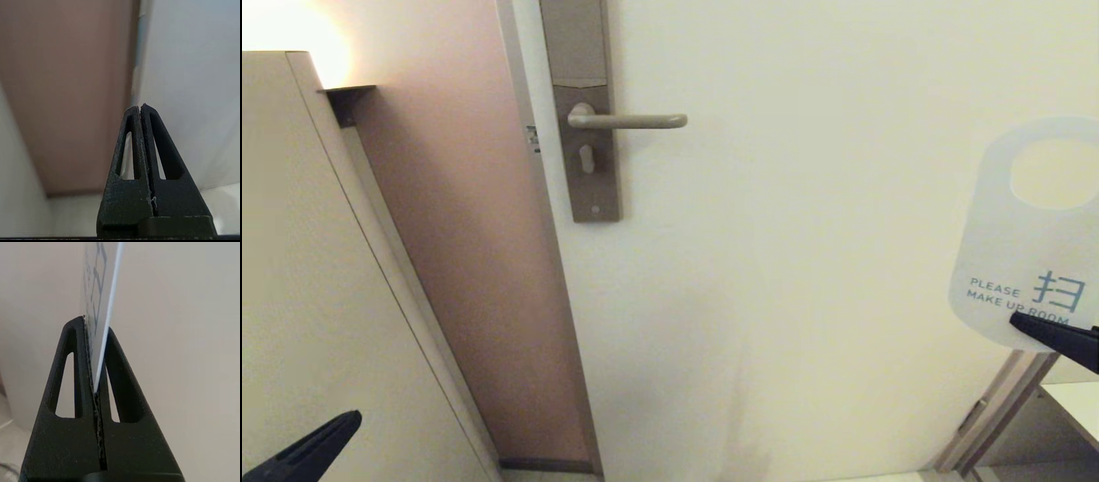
What's the z-distance of pixel 61,251 from the camera? Use a full sentence. The camera is separated from pixel 61,251 by 450 mm.
Find the distance between pixel 159,345 and the camera. Use a full sentence. Measured from the camera, pixel 159,345 is 488 mm away.
From the camera, how far is pixel 59,293? Use a full sentence. Seen from the camera, pixel 59,293 lies at a depth of 514 mm.
What's the z-distance of pixel 18,346 from the camera? Use a full sentence. From where the picture was taken, pixel 18,346 is about 705 mm away.
Say which is nearer to the lens: pixel 19,414 or pixel 217,386. Use a full sentence. Depth-wise, of pixel 19,414 and pixel 217,386, the nearer is pixel 217,386.
distance from pixel 19,414 to pixel 191,348? Use a full sentence. distance from pixel 19,414 to pixel 191,348 is roughly 722 mm
Measure pixel 59,293 to pixel 217,386, straight line. Use a full sentence. The estimated distance from pixel 217,386 to pixel 59,293 is 294 mm.
